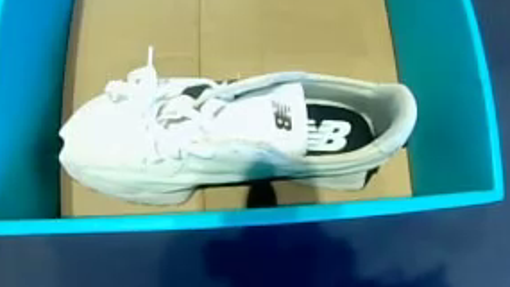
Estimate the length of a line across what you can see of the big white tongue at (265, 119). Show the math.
Actual size: about 6.3 cm
Edge pixels: (215, 119), (306, 119)
Size in the image = 306 - 215 = 91 px
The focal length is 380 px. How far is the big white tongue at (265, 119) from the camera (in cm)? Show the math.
Depth = focal length * actual size / size in the image = 380 * 6.3 / 91 = 26.3 cm
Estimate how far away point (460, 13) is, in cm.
26.1
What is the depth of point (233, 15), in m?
0.364
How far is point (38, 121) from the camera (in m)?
0.285
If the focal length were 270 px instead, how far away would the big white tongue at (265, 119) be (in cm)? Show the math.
Depth = focal length * actual size / size in the image = 270 * 6.3 / 91 = 18.7 cm
